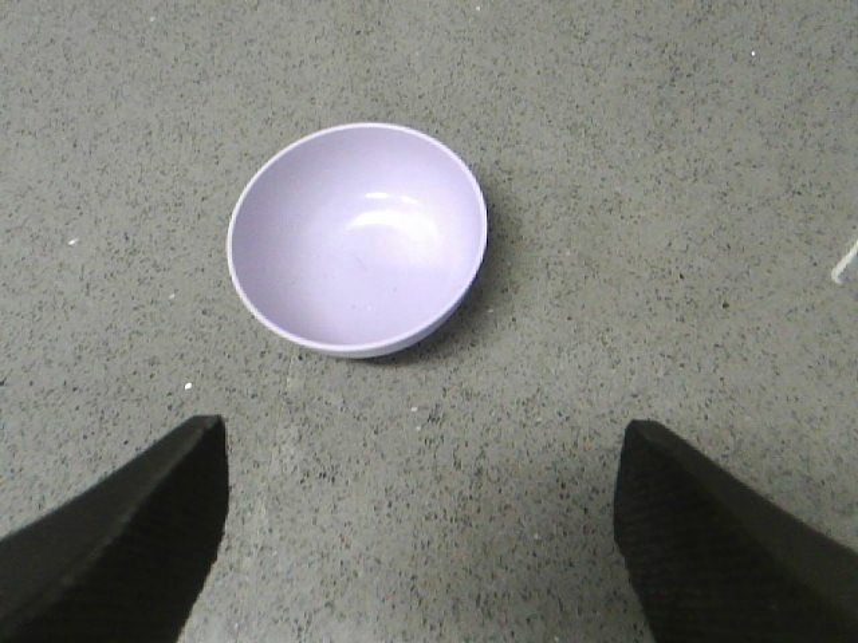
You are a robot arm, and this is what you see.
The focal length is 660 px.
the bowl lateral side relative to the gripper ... left
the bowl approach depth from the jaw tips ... 27 cm
